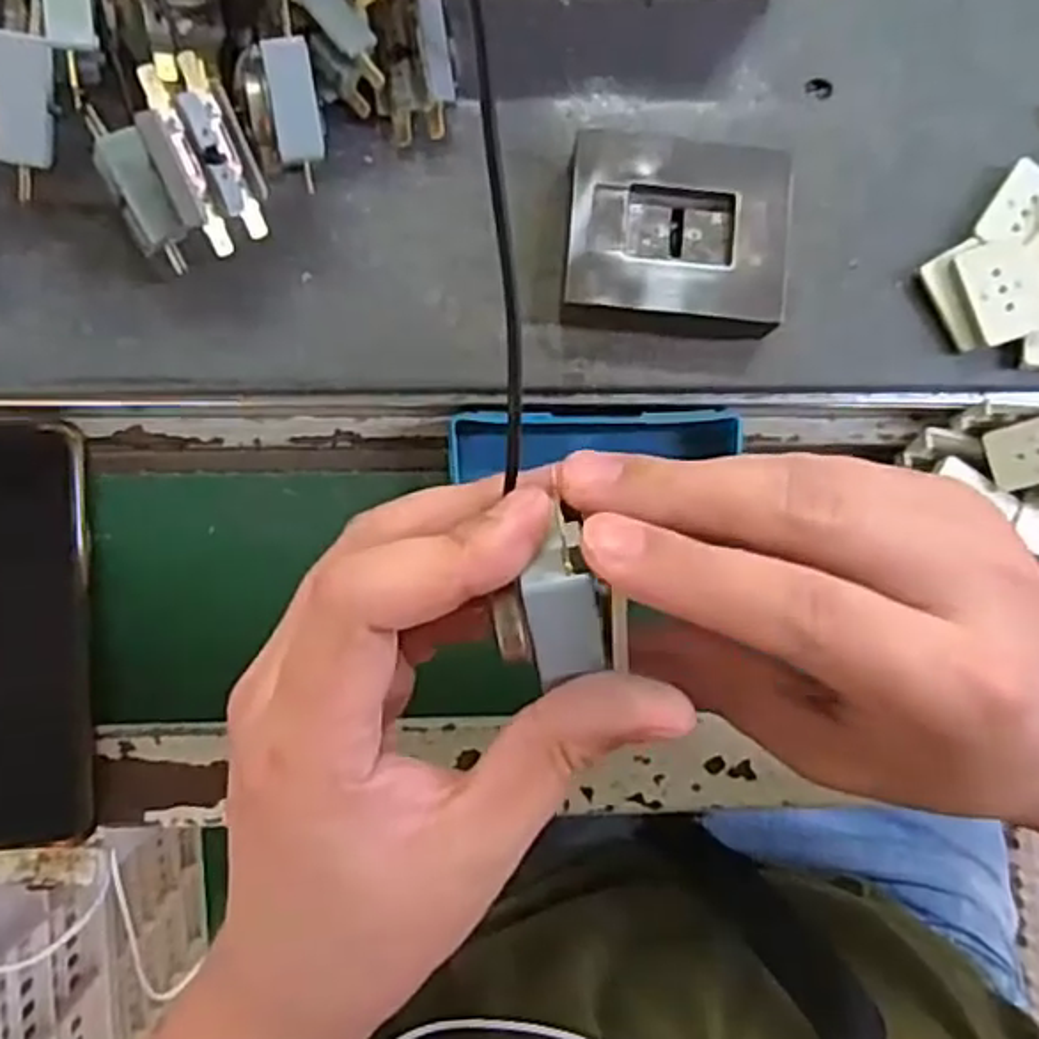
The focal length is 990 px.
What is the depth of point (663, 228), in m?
0.356
